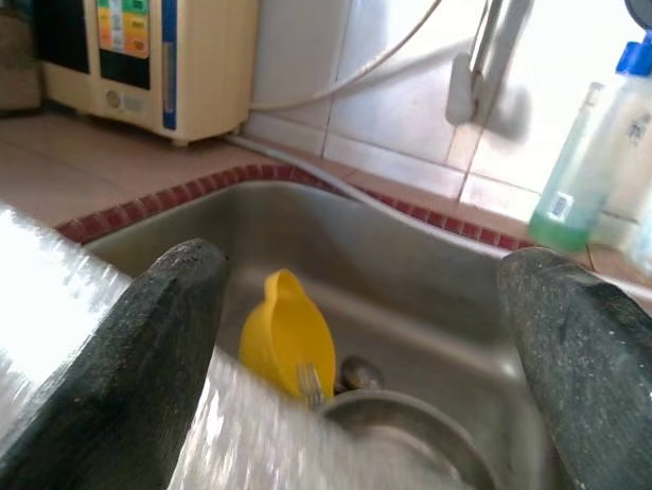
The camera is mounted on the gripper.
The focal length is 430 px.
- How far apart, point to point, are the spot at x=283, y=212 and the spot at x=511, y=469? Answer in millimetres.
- I'd say 348 mm.
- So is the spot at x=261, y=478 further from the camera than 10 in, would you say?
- No.
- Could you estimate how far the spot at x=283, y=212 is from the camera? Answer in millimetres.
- It's 513 mm away.
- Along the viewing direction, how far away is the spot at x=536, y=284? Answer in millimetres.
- Its depth is about 87 mm.
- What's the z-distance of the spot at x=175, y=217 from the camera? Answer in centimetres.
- 39.5 cm or so.
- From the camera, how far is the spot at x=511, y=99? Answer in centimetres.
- The depth is 47.0 cm.
